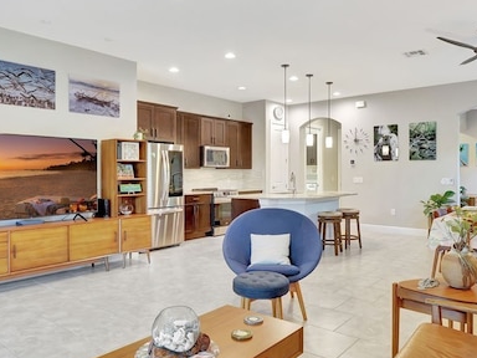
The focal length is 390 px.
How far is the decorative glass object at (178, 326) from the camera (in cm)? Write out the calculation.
Opposite edges: (151, 330), (200, 330)
True size ≈ 21.8 cm
Size in the image = 200 − 151 = 49 px
Distance from the camera = focal length × true size ÷ size in the image = 390 × 21.8 ÷ 49 = 173.5 cm
